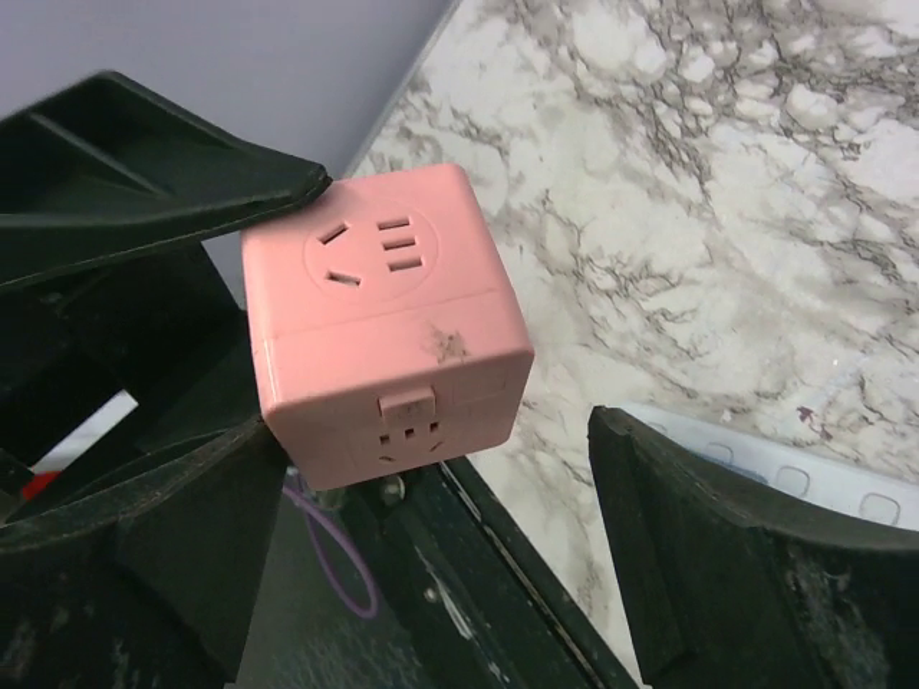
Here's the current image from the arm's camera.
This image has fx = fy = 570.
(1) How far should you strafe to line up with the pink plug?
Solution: 0.3 inches to the left
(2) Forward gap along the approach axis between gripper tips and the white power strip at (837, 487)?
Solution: 2.3 inches
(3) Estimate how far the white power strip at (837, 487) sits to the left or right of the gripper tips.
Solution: 8.4 inches to the right
